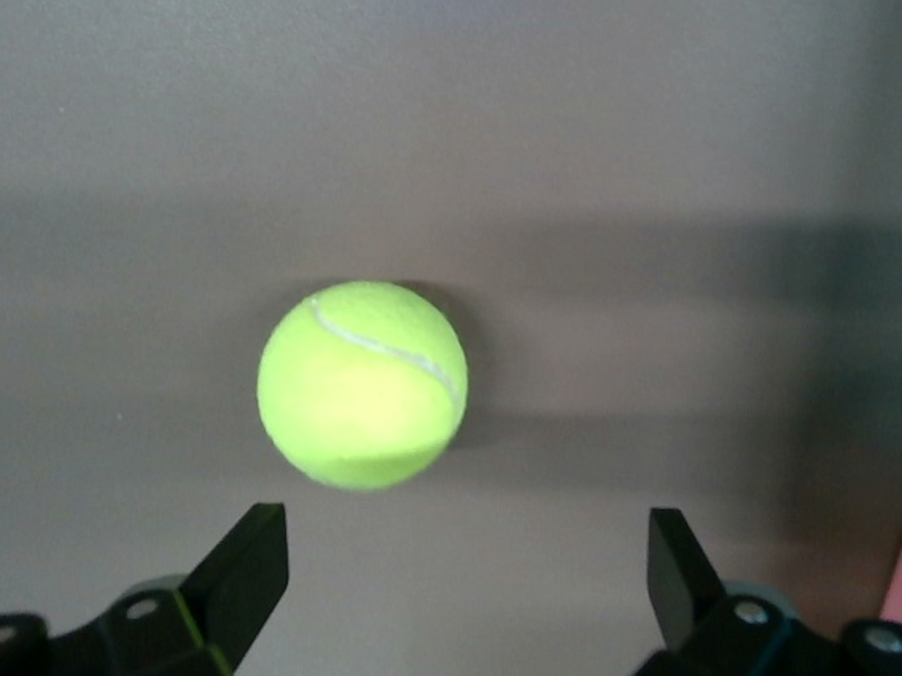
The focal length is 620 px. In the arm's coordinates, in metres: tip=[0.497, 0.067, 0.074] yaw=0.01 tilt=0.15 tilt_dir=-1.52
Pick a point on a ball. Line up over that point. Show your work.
Ball: at (361, 369)
Spot straight below the gripper: (481, 402)
Offset right in the picture ≈ -0.032 m
Offset up in the picture ≈ 0.036 m
Picture right, in the arm's axes = (cos(yaw), sin(yaw)) = (cos(0.01), sin(0.01)) = (1.000, 0.010)
Picture up, in the arm's axes = (-sin(yaw), cos(yaw)) = (-0.010, 1.000)
Move = offset right × picture right + offset up × picture up = -0.032 × (1.000, 0.010) + 0.036 × (-0.010, 1.000) = (-0.032, 0.036) m
Target = tip + move = (0.497, 0.067) + (-0.032, 0.036) = (0.465, 0.103) m
Distance to move = √((-0.032)² + 0.036²) = 0.048 m
Already lined up (within 0.02 m)? 0.048 ≥ 0.02, so no
